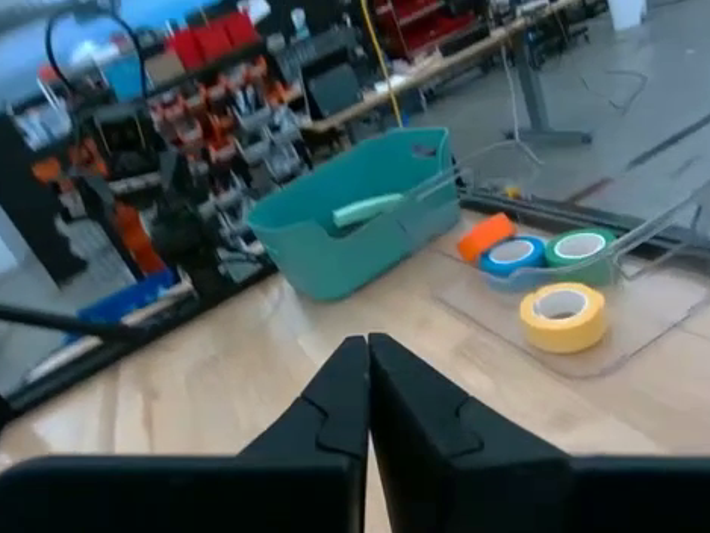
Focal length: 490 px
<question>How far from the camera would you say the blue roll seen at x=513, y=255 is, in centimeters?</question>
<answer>50.4</answer>
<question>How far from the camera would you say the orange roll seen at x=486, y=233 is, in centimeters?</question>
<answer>51.9</answer>
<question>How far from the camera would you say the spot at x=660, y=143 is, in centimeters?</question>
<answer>266.0</answer>
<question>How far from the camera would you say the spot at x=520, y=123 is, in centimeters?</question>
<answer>351.0</answer>
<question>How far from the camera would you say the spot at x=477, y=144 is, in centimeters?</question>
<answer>345.7</answer>
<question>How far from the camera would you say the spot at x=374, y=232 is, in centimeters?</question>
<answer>59.6</answer>
